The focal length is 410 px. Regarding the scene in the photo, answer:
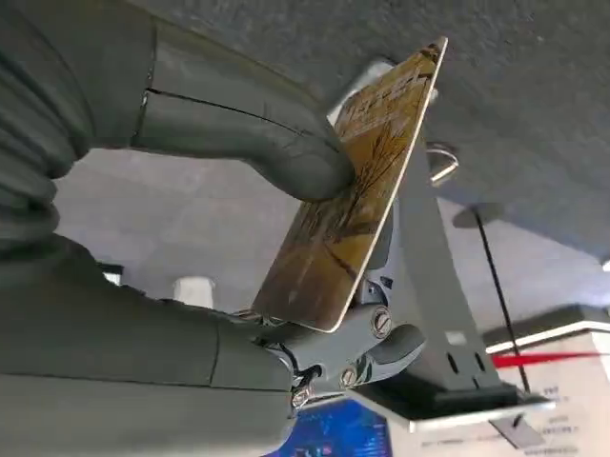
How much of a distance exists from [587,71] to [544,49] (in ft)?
0.739

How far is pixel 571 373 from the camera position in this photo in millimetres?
3611

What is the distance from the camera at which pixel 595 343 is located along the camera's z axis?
3672 mm

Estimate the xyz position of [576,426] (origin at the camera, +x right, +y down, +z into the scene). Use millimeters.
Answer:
(2408, 1761, 3431)

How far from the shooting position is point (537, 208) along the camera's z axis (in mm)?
2125

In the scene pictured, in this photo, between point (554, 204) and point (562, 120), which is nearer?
point (562, 120)

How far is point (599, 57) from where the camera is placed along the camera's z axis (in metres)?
1.276

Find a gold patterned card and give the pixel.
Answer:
(355,190)

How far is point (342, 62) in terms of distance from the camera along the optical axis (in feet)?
4.108

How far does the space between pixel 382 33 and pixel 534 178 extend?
1167 millimetres

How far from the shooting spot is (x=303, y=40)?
1.181 metres

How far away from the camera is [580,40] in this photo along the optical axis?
1215 millimetres

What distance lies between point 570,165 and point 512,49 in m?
0.849

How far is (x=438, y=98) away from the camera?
55.32 inches

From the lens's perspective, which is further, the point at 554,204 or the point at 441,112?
the point at 554,204

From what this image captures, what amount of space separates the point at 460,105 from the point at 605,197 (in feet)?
4.137

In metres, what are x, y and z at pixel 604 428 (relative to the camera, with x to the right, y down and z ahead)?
(2.566, 1.722, 3.284)

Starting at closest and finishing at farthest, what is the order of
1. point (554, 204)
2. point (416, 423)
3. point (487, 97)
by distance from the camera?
point (416, 423)
point (487, 97)
point (554, 204)
